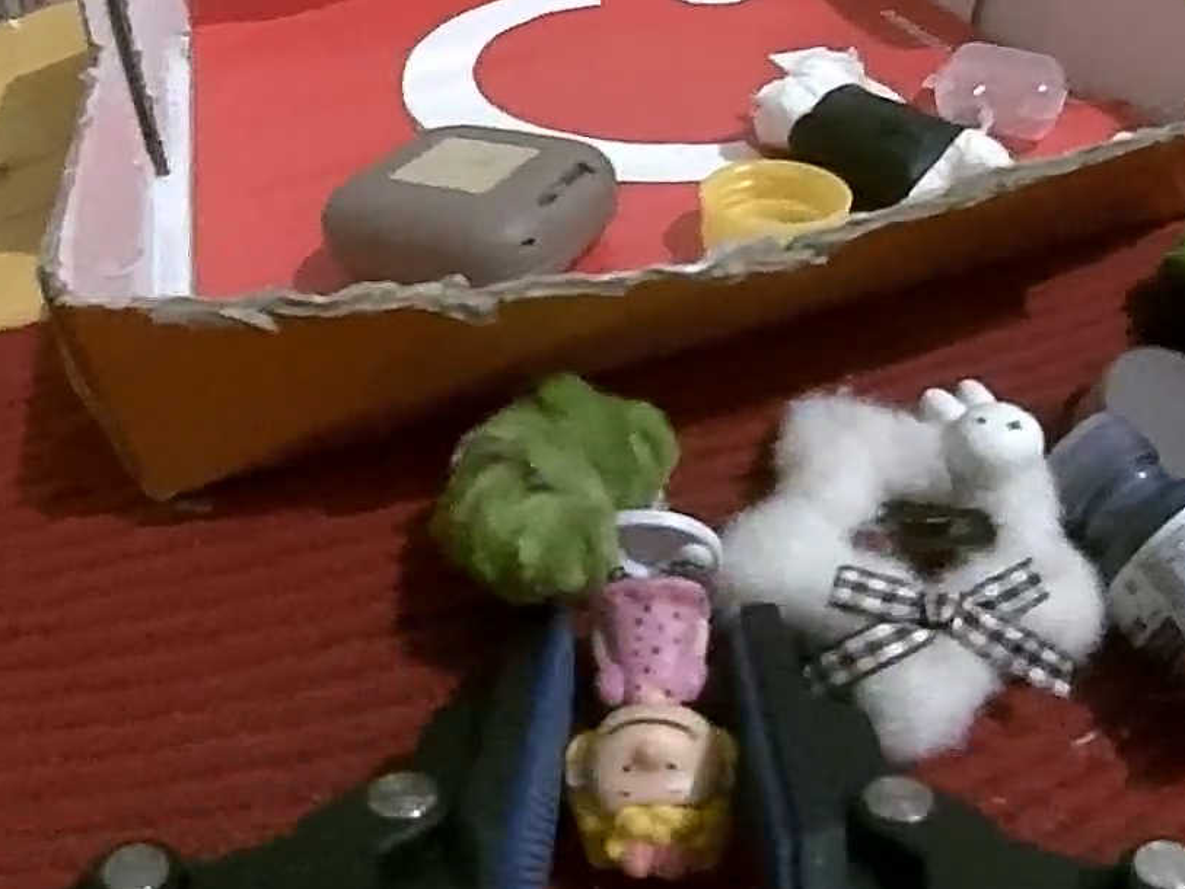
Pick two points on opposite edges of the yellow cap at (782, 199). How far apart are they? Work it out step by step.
Actual size ≈ 3.1 cm
Edges: (699, 211), (849, 190)
Apparent size = √((849 − 699)² + (211 − 190)²) = 151 px
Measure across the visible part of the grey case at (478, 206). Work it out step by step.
Actual size ≈ 5.3 cm
Edges: (327, 203), (615, 209)
Apparent size = √((615 − 327)² + (209 − 203)²) = 288 px
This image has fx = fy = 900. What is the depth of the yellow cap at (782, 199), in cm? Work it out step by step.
Depth = focal length × actual size / apparent size = 900 × 3.1 / 151 = 18.5 cm
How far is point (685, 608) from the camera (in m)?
0.115
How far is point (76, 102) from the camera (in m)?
0.239
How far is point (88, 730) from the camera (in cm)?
11.2
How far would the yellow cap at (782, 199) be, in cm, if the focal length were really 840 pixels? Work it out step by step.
Depth = focal length × actual size / apparent size = 840 × 3.1 / 151 = 17.2 cm
